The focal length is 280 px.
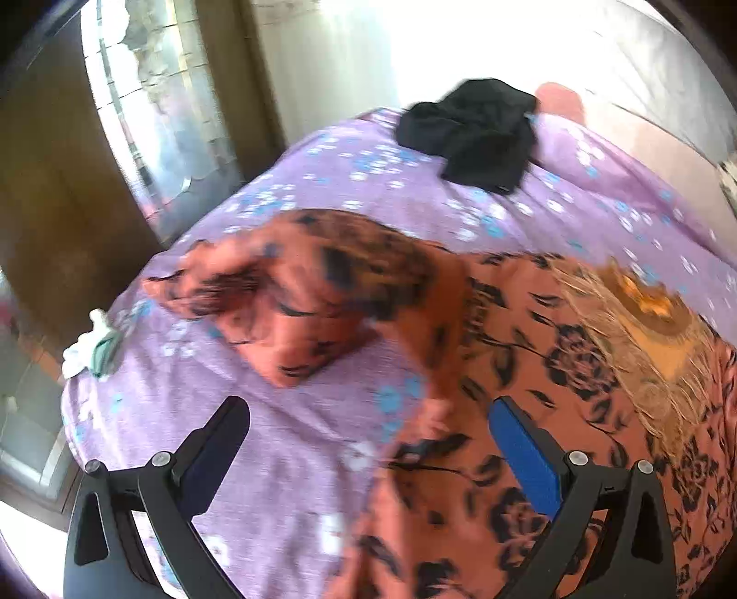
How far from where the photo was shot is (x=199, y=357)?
23.0 centimetres

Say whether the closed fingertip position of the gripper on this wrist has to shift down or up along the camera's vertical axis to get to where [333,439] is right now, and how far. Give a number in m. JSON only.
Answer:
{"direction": "down", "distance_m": 0.047}

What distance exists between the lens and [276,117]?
808mm

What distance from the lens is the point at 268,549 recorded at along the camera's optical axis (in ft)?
0.41

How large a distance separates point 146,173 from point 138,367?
626 millimetres

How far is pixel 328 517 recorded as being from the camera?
141 mm

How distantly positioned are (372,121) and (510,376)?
26.52 inches

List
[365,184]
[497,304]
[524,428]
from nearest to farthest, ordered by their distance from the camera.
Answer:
[524,428] → [497,304] → [365,184]

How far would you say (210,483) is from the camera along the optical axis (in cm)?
6.8

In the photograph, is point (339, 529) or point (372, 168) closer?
point (339, 529)

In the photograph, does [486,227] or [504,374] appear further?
[486,227]

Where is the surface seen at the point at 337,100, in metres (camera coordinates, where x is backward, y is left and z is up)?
(-0.790, 0.105, 0.771)

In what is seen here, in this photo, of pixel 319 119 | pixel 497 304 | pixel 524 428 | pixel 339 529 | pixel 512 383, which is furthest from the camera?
pixel 319 119

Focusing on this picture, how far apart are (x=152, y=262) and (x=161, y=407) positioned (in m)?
0.30

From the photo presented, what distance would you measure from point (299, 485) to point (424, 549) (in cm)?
8.7

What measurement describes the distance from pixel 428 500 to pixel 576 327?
0.17 m

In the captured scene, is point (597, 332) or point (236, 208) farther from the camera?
point (236, 208)

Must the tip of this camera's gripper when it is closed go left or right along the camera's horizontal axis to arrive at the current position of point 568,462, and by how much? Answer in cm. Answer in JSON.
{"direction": "right", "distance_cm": 5.9}

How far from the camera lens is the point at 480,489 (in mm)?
140

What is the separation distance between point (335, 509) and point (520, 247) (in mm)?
309

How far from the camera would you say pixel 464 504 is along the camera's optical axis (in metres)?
0.14

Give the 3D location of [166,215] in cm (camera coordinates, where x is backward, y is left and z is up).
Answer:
(-62.1, 57.4, 29.0)

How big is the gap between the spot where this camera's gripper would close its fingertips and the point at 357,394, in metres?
0.07

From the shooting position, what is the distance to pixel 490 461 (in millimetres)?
148

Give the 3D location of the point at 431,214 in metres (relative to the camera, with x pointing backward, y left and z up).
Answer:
(-0.336, -0.081, 0.130)

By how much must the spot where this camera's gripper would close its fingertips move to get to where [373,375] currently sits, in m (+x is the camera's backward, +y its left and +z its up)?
(-0.075, -0.005, -0.008)

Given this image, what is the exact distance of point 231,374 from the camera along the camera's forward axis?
21.6 centimetres
